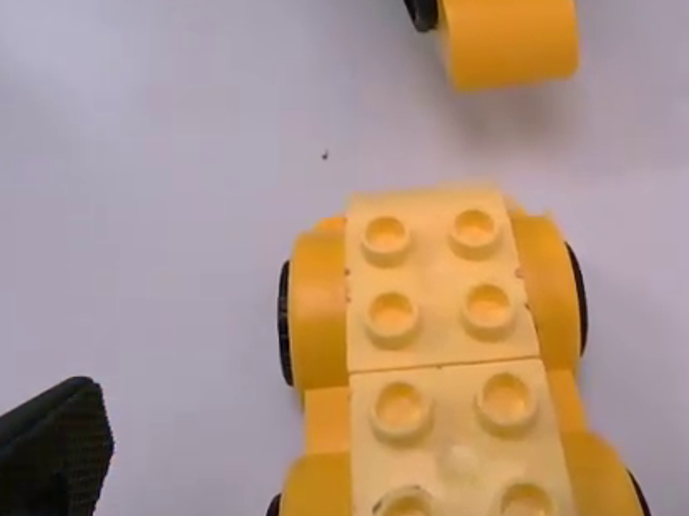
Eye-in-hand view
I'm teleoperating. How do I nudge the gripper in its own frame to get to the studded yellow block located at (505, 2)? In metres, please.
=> 0.021 m to the right; 0.041 m up; 0.090 m forward
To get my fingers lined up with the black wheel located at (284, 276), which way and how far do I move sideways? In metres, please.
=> 0.027 m to the left
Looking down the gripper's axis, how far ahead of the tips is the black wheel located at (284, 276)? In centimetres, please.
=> 3.9 cm
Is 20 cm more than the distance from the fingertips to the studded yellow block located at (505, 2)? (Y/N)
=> Y
